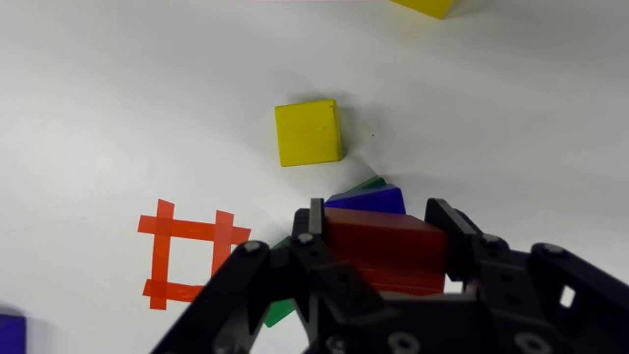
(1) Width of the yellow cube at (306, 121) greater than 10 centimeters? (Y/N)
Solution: N.
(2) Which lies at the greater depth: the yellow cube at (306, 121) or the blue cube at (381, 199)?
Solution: yellow cube
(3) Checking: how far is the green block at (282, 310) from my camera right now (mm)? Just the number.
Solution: 276
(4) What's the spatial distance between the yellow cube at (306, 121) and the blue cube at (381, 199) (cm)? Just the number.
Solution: 9.2
